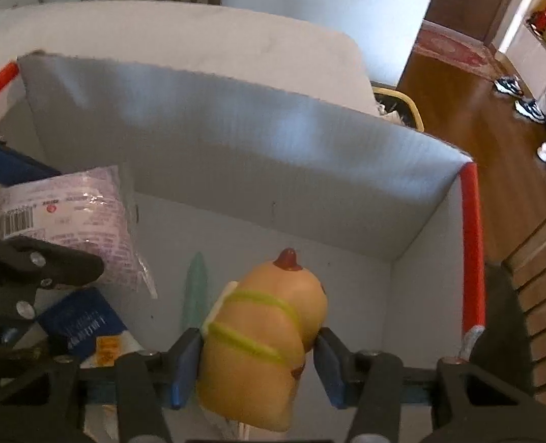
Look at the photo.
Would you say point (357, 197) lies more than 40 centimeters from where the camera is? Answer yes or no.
no
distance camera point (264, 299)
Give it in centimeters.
13.5 centimeters
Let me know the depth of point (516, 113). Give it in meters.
1.871 meters
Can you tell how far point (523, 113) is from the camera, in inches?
72.9 inches
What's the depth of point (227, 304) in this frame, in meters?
0.139 meters
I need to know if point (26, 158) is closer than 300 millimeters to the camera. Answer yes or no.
yes
